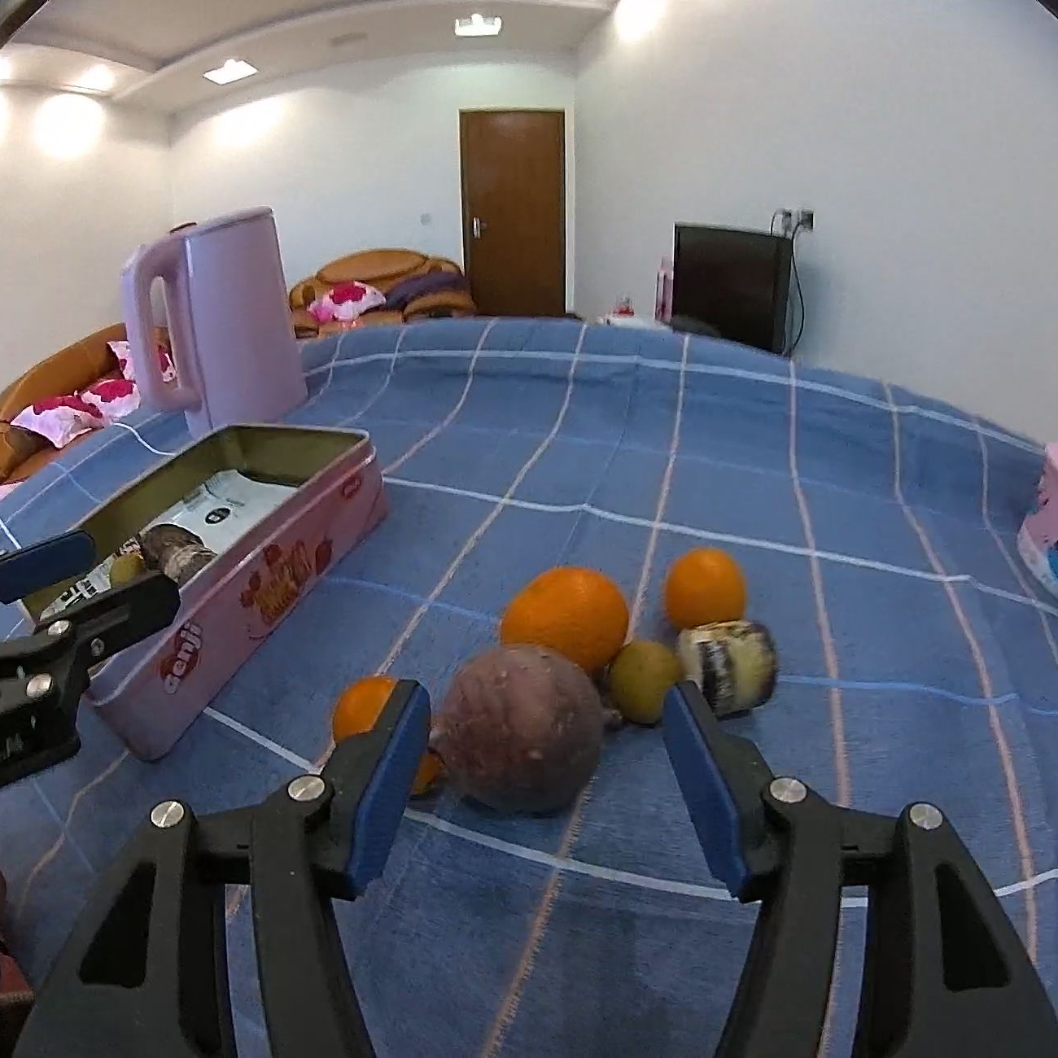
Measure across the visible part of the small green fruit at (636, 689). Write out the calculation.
Real size: about 2.9 cm
Edge pixels: (622, 717), (660, 643)
Apparent size = sqrt((660 - 622)^2 + (717 - 643)^2) = 83 px
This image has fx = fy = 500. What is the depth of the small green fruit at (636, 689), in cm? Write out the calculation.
Depth = focal length * real size / apparent size = 500 * 2.9 / 83 = 17.5 cm
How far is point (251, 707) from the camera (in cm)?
17.0
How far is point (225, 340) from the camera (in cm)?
35.5
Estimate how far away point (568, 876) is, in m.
0.12
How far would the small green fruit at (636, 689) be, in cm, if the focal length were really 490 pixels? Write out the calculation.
Depth = focal length * real size / apparent size = 490 * 2.9 / 83 = 17.1 cm
